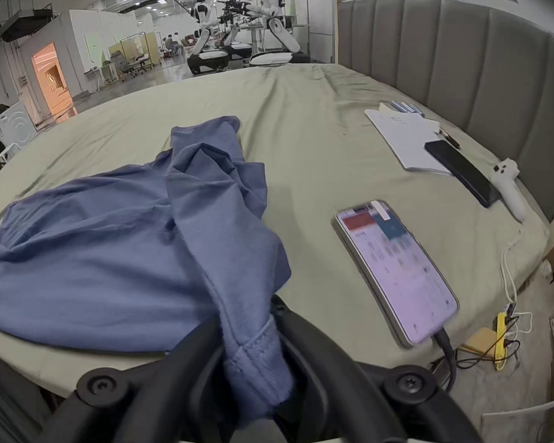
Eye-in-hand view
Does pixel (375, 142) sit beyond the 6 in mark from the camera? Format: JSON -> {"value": true}
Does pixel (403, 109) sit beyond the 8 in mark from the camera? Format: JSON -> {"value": true}
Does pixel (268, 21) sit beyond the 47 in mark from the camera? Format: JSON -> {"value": true}
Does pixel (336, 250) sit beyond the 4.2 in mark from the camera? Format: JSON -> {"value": true}
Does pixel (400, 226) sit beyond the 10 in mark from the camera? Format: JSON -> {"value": false}
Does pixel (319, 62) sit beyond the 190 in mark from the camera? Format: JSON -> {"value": false}
